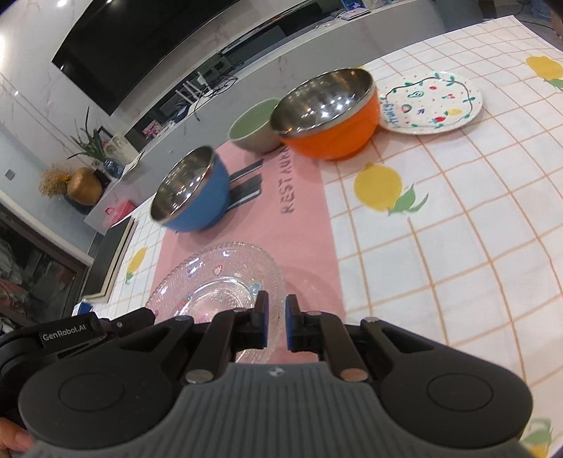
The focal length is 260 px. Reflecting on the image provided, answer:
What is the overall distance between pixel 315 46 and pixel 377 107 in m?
1.185

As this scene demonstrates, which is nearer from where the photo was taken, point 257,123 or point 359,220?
point 359,220

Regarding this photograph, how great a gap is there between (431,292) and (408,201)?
85 mm

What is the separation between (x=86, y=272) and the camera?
208.4 cm

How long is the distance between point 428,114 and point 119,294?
1.863ft

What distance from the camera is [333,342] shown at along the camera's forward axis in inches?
2.89

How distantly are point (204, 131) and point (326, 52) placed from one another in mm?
828

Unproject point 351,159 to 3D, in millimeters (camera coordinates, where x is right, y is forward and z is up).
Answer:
(82, 276, 86)

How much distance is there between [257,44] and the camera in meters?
1.282

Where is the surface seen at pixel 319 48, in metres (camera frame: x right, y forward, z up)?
(0.215, 1.078, 0.953)

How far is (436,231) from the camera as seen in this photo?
0.591 ft

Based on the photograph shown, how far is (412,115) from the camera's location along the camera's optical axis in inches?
10.01

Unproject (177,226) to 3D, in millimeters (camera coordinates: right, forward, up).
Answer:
(-125, 318, 14)

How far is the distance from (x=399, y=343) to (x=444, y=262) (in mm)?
125

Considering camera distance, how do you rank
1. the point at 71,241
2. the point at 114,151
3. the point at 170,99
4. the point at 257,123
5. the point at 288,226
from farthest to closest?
the point at 71,241
the point at 114,151
the point at 170,99
the point at 257,123
the point at 288,226

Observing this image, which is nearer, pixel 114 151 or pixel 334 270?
pixel 334 270

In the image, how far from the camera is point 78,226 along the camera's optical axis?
2.070 m

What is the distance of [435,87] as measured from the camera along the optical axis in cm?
25.4

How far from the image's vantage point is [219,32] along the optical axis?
1.172 meters

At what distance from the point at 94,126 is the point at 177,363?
2.180 meters

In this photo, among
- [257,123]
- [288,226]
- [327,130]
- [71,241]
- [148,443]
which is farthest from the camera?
[71,241]

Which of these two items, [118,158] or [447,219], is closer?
[447,219]

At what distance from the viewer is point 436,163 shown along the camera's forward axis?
0.687 feet
